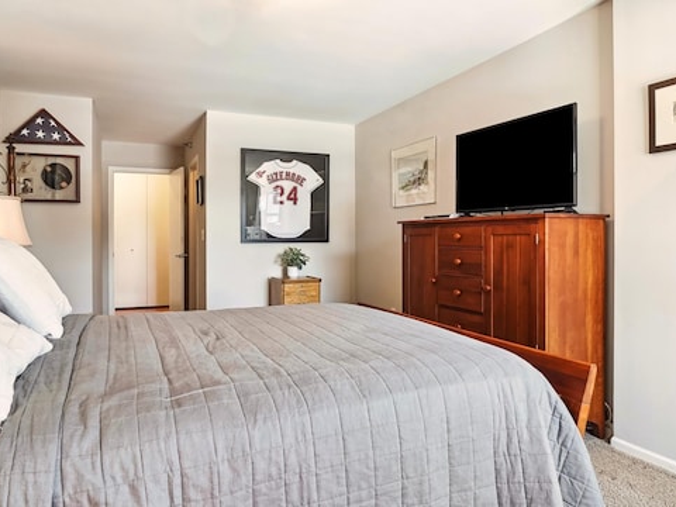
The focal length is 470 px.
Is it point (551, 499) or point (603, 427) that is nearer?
point (551, 499)

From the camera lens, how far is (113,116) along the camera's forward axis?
4.97 meters

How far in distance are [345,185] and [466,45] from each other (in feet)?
8.16

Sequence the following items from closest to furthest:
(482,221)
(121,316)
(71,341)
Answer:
(71,341), (121,316), (482,221)

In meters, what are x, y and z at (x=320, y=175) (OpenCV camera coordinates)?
(-0.20, -0.89, 5.30)

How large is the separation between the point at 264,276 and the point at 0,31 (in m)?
2.98

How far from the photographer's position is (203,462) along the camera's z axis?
942 mm

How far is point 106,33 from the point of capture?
2.96 meters

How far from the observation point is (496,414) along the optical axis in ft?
4.00

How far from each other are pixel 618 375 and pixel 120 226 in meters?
7.09

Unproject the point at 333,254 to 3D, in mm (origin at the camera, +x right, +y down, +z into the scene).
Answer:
(-55, 7, 5397)

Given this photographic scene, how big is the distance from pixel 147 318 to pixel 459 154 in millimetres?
2288

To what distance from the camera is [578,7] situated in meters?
2.63

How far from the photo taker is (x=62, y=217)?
4372 mm

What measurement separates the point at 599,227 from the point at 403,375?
183 cm

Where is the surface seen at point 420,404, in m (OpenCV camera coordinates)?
(0.20, 0.37, 1.15)

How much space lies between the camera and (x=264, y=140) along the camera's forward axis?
16.6 ft

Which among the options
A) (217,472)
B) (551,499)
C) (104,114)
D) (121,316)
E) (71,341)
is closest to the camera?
(217,472)

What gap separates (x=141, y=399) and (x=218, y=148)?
416 cm

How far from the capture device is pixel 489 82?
11.2ft

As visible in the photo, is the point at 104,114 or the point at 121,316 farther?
the point at 104,114

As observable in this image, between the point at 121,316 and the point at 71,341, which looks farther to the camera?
the point at 121,316

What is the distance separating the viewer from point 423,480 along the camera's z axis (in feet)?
3.67
